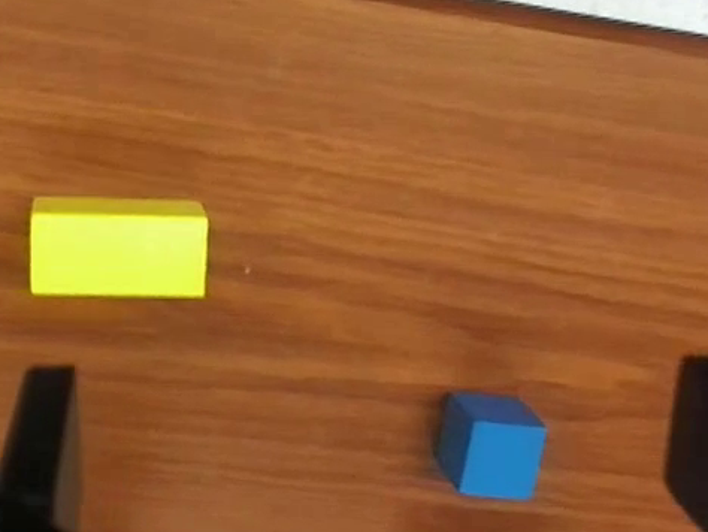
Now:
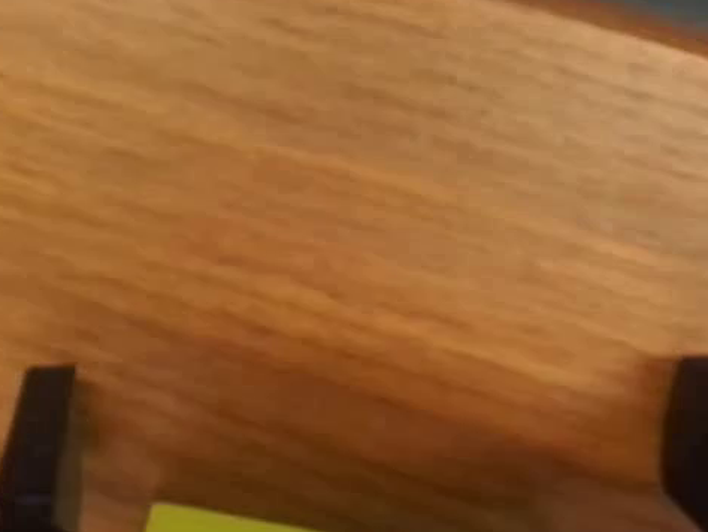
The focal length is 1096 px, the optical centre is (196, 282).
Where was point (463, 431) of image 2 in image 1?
[156, 150]
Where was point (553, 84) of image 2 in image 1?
[170, 2]
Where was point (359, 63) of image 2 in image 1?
[90, 3]
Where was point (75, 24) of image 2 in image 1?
out of view
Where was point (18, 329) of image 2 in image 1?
out of view
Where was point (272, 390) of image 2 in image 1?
[76, 145]
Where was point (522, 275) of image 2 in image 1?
[170, 83]
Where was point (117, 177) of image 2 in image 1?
out of view
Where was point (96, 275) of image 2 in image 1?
out of view
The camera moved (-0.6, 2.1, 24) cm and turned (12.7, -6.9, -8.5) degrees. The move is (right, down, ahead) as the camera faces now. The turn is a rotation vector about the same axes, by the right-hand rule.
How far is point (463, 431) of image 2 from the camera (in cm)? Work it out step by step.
Match in image 1: (156, 150)
Lens distortion: small
Corrected for the turn = (156, 150) rotated by (-12.7, 6.9, 8.5) degrees = (290, 399)
Shift in x = 290 − 463 = -173 px
Pixels from centre = 290 − 196 = 94 px
Depth = (focal length × move right − pixels from centre × move ahead) ÷ shift = (1096 × (-0.6) − 94 × 24) ÷ (-173) = (-657.6 − 2256) ÷ (-173) = -2913.6 ÷ (-173) = 16.8 cm
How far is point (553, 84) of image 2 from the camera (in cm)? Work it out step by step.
Match in image 1: (170, 2)
Lens distortion: small
Corrected for the turn = (170, 2) rotated by (-12.7, 6.9, 8.5) degrees = (324, 258)
Shift in x = 324 − 553 = -229 px
Pixels from centre = 324 − 196 = 128 px
Depth = (focal length × move right − pixels from centre × move ahead) ÷ shift = (1096 × (-0.6) − 128 × 24) ÷ (-229) = (-657.6 − 3072) ÷ (-229) = -3729.6 ÷ (-229) = 16.3 cm
